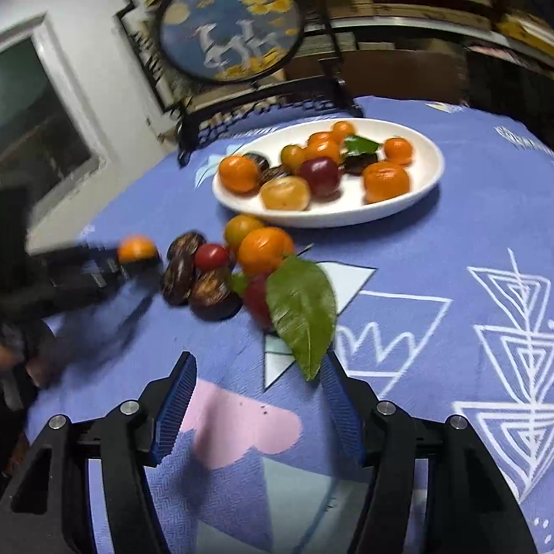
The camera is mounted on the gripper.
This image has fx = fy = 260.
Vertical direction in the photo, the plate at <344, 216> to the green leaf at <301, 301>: down.
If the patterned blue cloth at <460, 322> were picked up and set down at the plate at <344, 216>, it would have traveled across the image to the left.
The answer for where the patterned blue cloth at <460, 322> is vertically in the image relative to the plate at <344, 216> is down.
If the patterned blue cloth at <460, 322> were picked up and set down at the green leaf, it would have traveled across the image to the left.
